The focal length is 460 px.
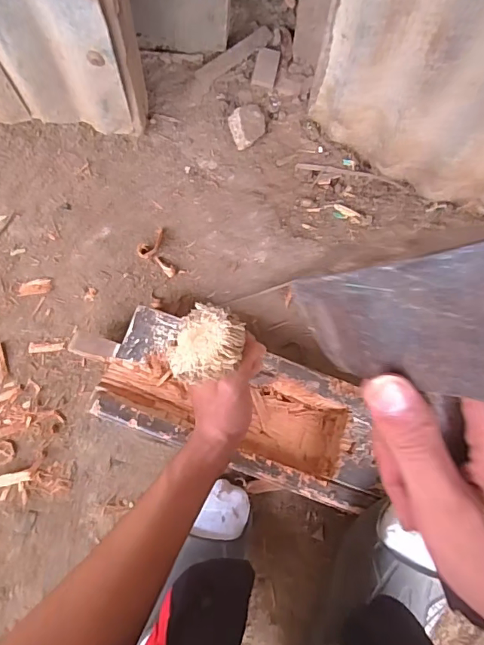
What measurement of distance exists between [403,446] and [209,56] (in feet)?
2.00

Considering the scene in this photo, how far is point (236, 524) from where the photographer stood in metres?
0.53

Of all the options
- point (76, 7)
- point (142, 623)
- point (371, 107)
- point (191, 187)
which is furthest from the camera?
point (191, 187)

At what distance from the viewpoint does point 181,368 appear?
356 mm

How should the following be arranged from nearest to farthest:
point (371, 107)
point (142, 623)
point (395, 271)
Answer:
point (395, 271), point (142, 623), point (371, 107)

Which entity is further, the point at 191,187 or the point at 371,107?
the point at 191,187

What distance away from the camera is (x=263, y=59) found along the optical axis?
63.5 centimetres

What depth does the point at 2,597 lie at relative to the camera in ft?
1.75

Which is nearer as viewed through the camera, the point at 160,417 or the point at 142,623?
the point at 142,623

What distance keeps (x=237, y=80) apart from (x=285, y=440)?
487mm

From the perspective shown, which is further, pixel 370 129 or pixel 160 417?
pixel 370 129

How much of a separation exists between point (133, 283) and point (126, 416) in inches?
6.78

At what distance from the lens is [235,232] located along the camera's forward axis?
601mm

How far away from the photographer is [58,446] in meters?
0.56

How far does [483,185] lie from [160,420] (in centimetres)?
49.5

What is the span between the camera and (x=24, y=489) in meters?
0.55

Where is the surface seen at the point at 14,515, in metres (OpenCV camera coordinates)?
(-0.270, 0.230, 0.545)

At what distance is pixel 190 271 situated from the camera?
23.30 inches

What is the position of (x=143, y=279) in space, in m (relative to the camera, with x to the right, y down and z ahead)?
(-0.126, -0.055, 0.587)

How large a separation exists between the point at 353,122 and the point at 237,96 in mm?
166

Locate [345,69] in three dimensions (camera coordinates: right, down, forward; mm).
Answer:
(117, -286, 519)

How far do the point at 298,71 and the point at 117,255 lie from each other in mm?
359

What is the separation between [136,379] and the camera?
1.743ft
